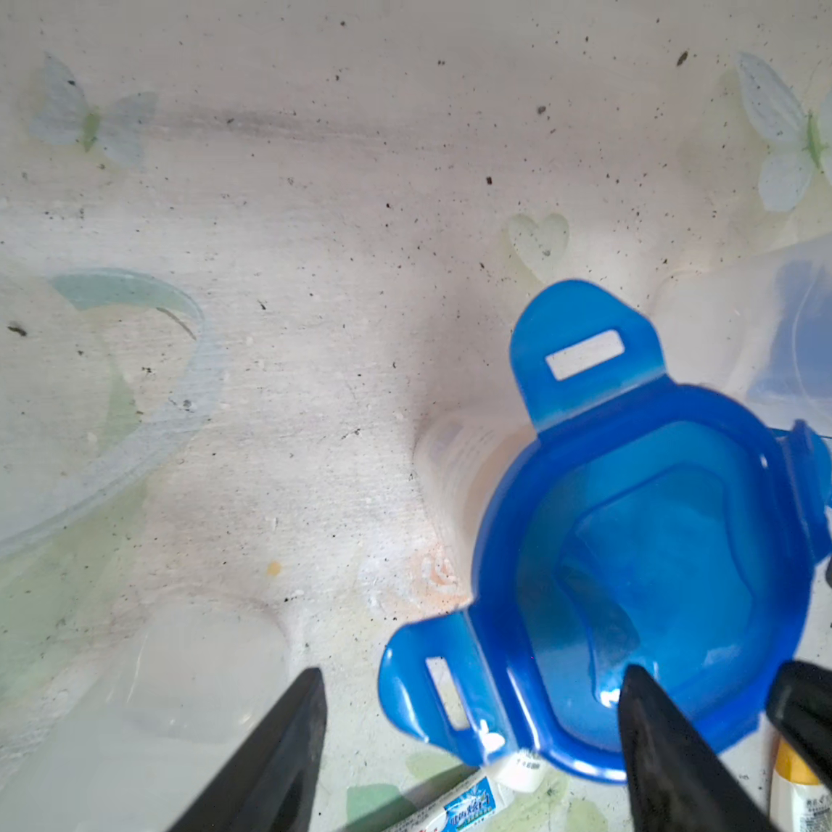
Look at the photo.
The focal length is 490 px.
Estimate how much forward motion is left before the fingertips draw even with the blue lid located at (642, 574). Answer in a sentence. Ignoring sideways offset, the blue lid located at (642, 574) is ahead of the fingertips along the gripper's axis by 0.022 m.
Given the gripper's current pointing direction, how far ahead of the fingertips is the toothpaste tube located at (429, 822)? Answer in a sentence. The fingertips would come level with the toothpaste tube located at (429, 822) after a forward move of 0.069 m.
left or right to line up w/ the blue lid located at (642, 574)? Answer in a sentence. To reach the blue lid located at (642, 574), the hand has to go right.
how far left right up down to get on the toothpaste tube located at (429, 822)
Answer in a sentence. In its own frame, the gripper should go toward the toothpaste tube located at (429, 822) by 0.024 m left and 0.187 m down.
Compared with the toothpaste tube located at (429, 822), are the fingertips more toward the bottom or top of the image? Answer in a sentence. The fingertips are nearer the top of the image than the toothpaste tube located at (429, 822).
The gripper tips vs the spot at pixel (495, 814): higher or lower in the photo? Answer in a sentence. The gripper tips are higher in the photo.
